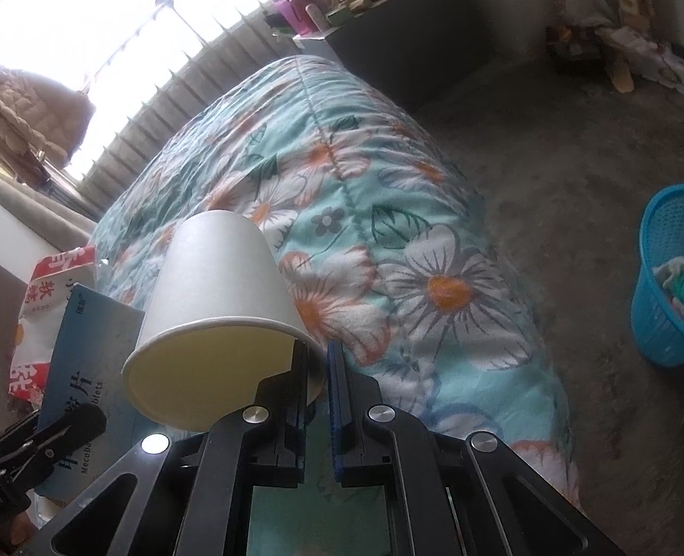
> What is the direct line distance between the spot at pixel x=487, y=185 and the white paper cup at x=220, y=294? Measure in cm. Round it. Spell it out.
Eighty-two centimetres
> What is the direct line distance between the spot at pixel x=395, y=476 and the spot at pixel x=404, y=268? Measure in cm. Round it. Spell it out.
Ten centimetres
> What is the direct line distance between the spot at pixel x=305, y=81 and the spot at pixel x=341, y=36? Measure in cm. Round it. Spell it out.
Seventy-three centimetres
> What is the direct line distance between the spot at pixel x=465, y=475 and the spot at pixel x=174, y=307? Measure in cm. Round it. Spell it out.
Ten centimetres
